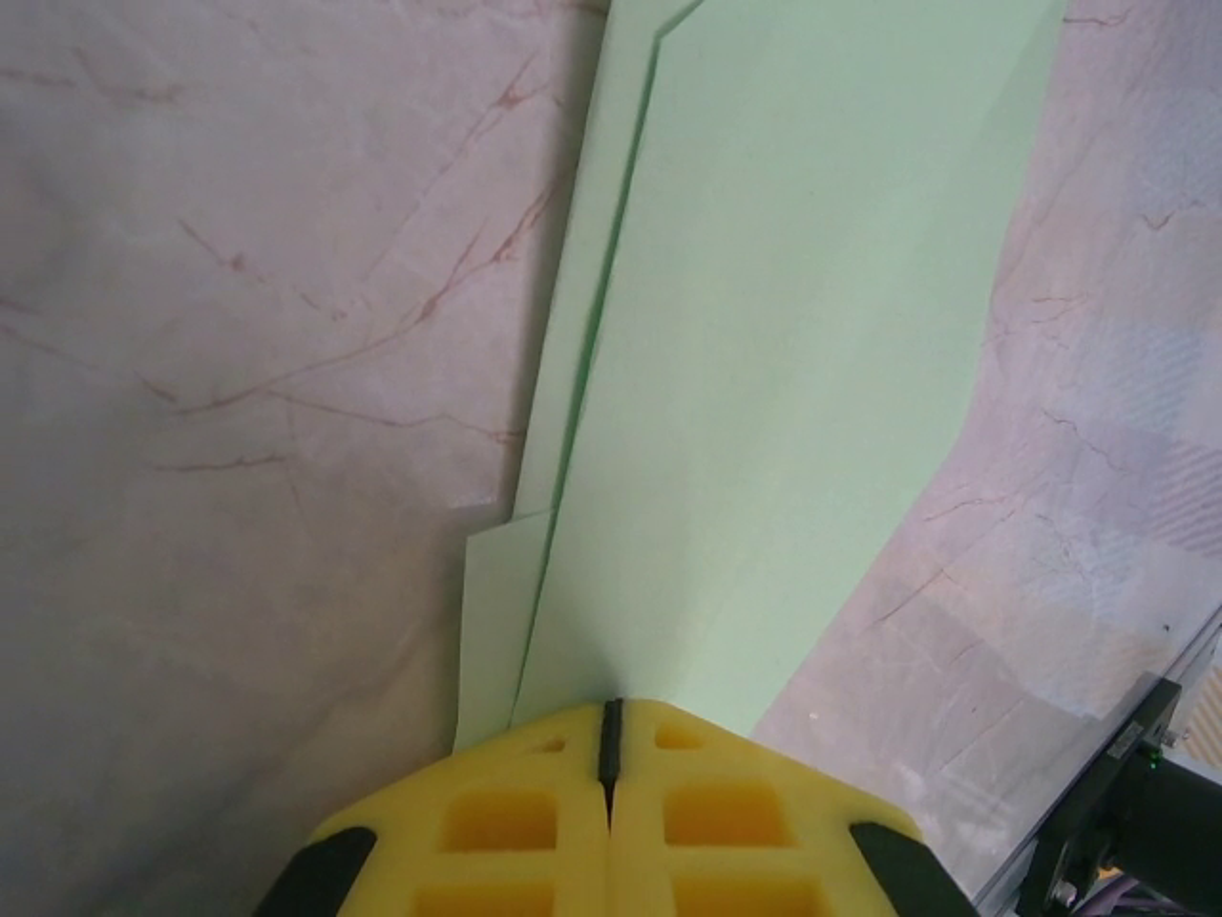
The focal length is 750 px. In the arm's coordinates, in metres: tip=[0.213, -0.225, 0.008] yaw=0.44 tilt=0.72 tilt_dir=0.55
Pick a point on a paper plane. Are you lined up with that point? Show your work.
Paper plane: pixel (802, 344)
Where the gripper would land if it went straight down: (595, 735)
Offset right in the picture ≈ 0.034 m
Offset up in the picture ≈ 0.045 m
Picture right, in the arm's axes = (cos(yaw), sin(yaw)) = (cos(0.44), sin(0.44)) = (0.905, 0.426)
Picture up, in the arm's axes = (-sin(yaw), cos(yaw)) = (-0.426, 0.905)
Move = offset right × picture right + offset up × picture up = 0.034 × (0.905, 0.426) + 0.045 × (-0.426, 0.905) = (0.012, 0.055) m
New position = tip + move = (0.213, -0.225) + (0.012, 0.055) = (0.225, -0.170) m
Distance to move = √(0.012² + 0.055²) = 0.056 m
Lined up (within 0.02 m)? 0.056 ≥ 0.02, so no
